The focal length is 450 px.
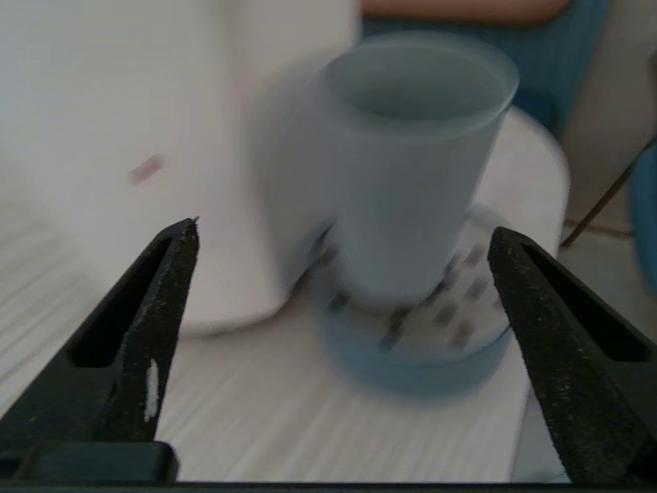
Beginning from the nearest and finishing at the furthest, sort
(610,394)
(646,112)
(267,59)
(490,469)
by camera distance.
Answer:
(610,394) → (267,59) → (490,469) → (646,112)

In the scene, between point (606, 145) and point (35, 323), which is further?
point (606, 145)

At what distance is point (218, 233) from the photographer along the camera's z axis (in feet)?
0.730

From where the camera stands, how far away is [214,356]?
0.274 meters

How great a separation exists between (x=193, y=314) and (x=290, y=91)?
5.53 inches

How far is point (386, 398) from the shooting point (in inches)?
9.73

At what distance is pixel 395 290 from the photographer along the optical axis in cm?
22.5

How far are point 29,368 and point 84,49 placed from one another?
0.720ft

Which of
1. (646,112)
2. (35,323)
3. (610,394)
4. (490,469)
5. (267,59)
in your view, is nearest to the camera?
(610,394)

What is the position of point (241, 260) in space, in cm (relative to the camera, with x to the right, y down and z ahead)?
(-4.7, 0.8, 23.7)

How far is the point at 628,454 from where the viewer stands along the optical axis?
0.071 m

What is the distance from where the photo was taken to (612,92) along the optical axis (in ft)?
3.449

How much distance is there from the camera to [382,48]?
7.93 inches

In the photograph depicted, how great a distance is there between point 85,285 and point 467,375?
0.897 feet

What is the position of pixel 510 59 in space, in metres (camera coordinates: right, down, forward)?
(0.404, -0.414, 1.018)

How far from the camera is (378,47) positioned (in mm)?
200

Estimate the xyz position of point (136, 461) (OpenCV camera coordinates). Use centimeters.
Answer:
(-2.7, 3.0, 6.0)

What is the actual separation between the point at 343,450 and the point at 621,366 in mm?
177

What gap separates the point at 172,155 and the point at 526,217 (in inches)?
10.63

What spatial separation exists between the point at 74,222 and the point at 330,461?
0.593 ft

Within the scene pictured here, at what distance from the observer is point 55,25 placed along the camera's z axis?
151 millimetres

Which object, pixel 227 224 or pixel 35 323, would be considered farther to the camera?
pixel 35 323

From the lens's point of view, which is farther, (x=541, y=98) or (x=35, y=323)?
(x=541, y=98)
